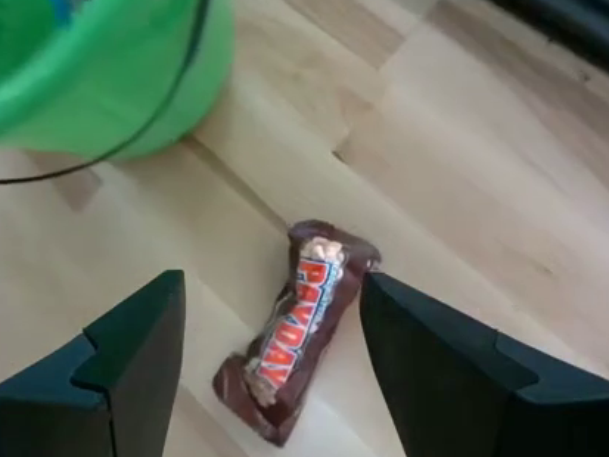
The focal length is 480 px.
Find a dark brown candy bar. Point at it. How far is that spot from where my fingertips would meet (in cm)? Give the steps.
Where the fingertips would meet: at (287, 297), depth ≈ 10.9 cm
Dark brown candy bar: at (291, 333), depth ≈ 19.9 cm
Forward = object depth - fingertip depth = 19.9 - 10.9 = 9.0 cm
Right of the fingertips ≈ 1.0 cm
Down from the fingertips ≈ 3.1 cm
Distance = sqrt(forward^2 + right^2 + down^2) = sqrt(9.0^2 + 1.0^2 + 3.1^2) = 9.6 cm
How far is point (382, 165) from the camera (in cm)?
22.0
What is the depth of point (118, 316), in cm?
8.1
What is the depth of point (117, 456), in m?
0.06
